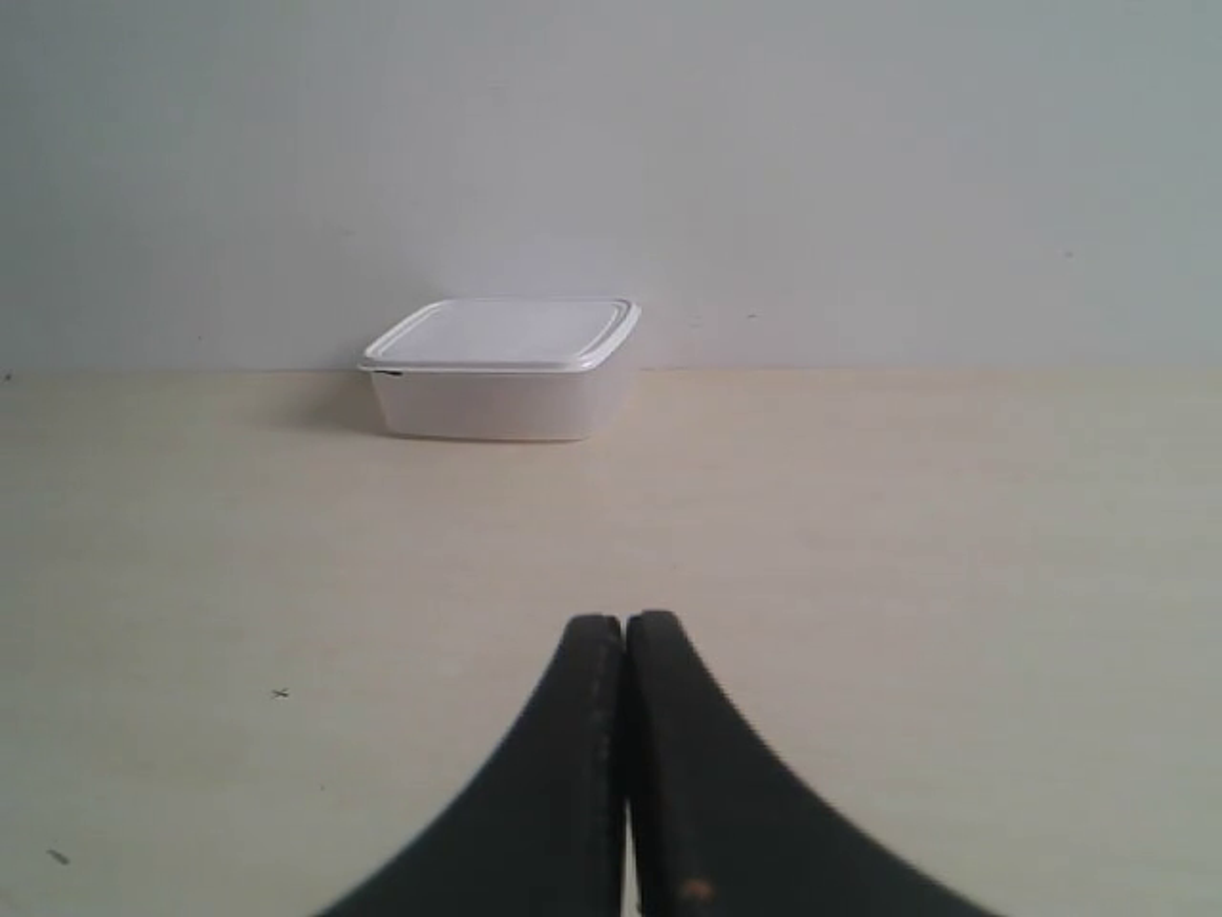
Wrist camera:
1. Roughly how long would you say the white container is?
19.4 cm
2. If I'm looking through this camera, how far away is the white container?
64.0 cm
